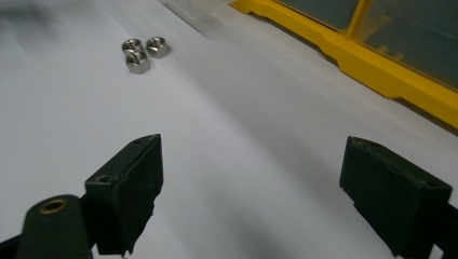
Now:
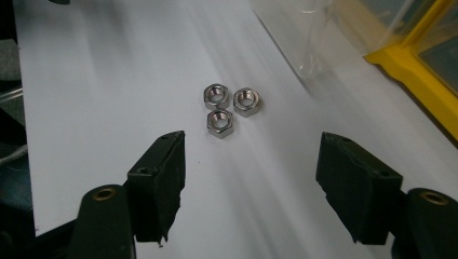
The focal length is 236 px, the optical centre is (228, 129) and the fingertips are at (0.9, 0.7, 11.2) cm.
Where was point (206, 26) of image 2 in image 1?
[120, 11]
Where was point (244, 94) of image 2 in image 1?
[154, 41]
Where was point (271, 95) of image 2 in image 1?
[178, 43]
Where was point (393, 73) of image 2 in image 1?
[258, 11]
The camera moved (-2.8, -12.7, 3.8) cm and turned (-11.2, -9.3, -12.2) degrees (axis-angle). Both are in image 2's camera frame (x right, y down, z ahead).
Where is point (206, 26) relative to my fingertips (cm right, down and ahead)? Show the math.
In image 1: (120, 11)
Lens distortion: small
Corrected for the turn = (120, 11) rotated by (11.2, 9.3, 12.2) degrees = (186, -64)
Shift in y = -64 − 26 = -90 px
Pixels from centre = -64 − 129 = -193 px
Depth = (focal length × move down − pixels from centre × move ahead) / shift = (236 × (-12.7) − (-193) × 3.8) / (-90) = (-2997.2 − (-733.4)) / (-90) = -2263.8 / (-90) = 25.2 cm
Right of the camera = (x − centre x) × depth / focal length = (206 − 228) × 25.2 / 236 = -2.3 cm
Down from the camera = (y − centre y) × depth / focal length = (26 − 129) × 25.2 / 236 = -11.0 cm
Offset = (right, down, depth) − fingertips = (-2.3, -11.0, 25.2) − (0.9, 0.7, 11.2) = (-3.2, -11.7, 14.0) cm
If I closed now, would that point be between the fingertips? no
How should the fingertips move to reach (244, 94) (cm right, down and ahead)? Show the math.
In image 1: (154, 41)
Lens distortion: small
Corrected for the turn = (154, 41) rotated by (11.2, 9.3, 12.2) degrees = (215, -23)
Shift in y = -23 − 94 = -117 px
Pixels from centre = -23 − 129 = -152 px
Depth = (focal length × move down − pixels from centre × move ahead) / shift = (236 × (-12.7) − (-152) × 3.8) / (-117) = (-2997.2 − (-577.6)) / (-117) = -2419.6 / (-117) = 20.7 cm
Right of the camera = (x − centre x) × depth / focal length = (244 − 228) × 20.7 / 236 = 1.4 cm
Down from the camera = (y − centre y) × depth / focal length = (94 − 129) × 20.7 / 236 = -3.1 cm
Offset = (right, down, depth) − fingertips = (1.4, -3.1, 20.7) − (0.9, 0.7, 11.2) = (0.5, -3.8, 9.5) cm
If I closed now, would that point be between the fingertips? no
